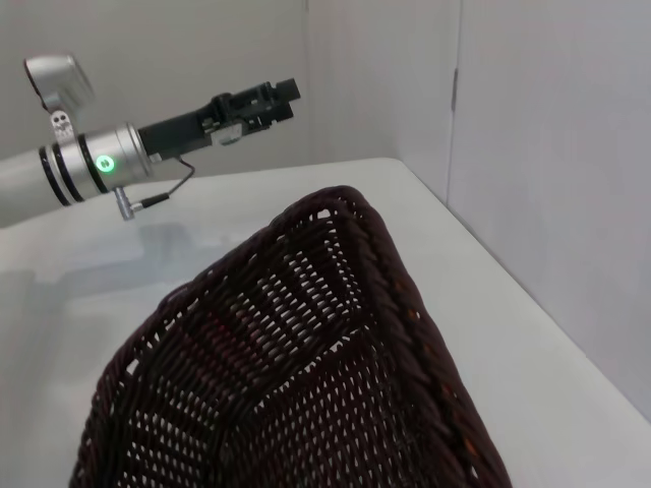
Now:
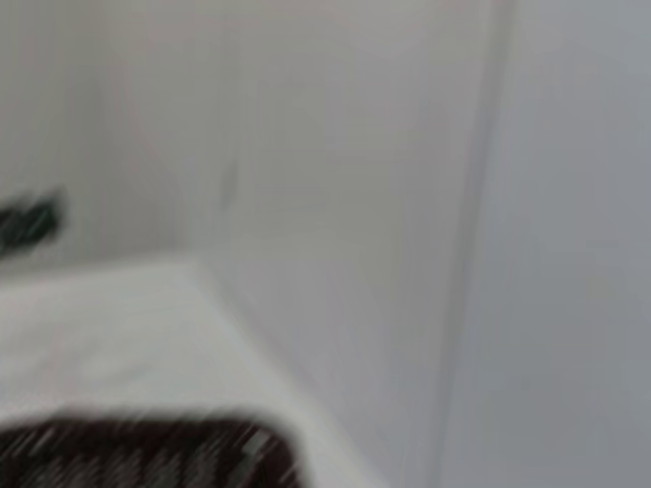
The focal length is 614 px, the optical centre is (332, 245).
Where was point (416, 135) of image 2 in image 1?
out of view
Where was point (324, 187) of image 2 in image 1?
[550, 116]
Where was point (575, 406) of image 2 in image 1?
out of view
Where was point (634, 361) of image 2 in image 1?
out of view
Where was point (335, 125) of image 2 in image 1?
[571, 47]
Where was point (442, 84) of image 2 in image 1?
out of view
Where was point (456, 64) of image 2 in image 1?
out of view
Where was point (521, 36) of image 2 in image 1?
out of view
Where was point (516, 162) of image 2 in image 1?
out of view
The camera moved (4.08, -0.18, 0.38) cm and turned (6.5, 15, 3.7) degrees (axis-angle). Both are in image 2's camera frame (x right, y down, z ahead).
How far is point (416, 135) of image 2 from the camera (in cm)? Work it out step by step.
In image 1: out of view, so can't triangulate
Estimated depth ≈ 41.6 cm
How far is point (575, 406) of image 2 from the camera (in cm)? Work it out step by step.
In image 1: out of view, so can't triangulate
Estimated depth ≈ 32.3 cm
